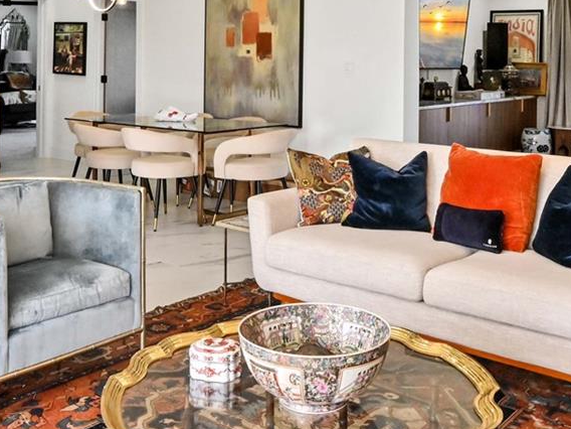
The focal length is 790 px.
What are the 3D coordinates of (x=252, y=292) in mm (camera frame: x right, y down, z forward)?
(-186, 422, 4676)

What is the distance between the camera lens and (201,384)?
236cm

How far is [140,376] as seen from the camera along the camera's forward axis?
8.06ft

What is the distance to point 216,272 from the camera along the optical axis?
16.9 feet

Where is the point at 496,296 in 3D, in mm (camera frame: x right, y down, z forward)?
(849, 313, 3275)

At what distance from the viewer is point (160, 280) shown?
4956 millimetres

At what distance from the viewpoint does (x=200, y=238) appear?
6.18 metres

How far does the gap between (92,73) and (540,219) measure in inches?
295

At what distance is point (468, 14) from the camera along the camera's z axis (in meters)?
9.54

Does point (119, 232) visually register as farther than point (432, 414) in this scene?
Yes

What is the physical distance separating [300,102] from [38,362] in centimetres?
466

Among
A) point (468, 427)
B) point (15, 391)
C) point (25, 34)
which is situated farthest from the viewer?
point (25, 34)

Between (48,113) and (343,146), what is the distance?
195 inches

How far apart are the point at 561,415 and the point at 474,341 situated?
421 millimetres

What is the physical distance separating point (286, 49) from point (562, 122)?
417 cm

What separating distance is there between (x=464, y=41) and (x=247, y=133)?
380cm

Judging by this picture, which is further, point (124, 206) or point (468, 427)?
point (124, 206)

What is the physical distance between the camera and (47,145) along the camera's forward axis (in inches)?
414

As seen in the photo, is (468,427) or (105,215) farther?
(105,215)

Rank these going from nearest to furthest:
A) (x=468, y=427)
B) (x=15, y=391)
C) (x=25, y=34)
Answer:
(x=468, y=427), (x=15, y=391), (x=25, y=34)

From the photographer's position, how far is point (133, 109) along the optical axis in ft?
33.3

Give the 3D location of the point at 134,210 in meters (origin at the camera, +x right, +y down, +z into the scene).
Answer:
(-0.66, -0.03, 3.53)

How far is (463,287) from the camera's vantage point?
3.37 metres
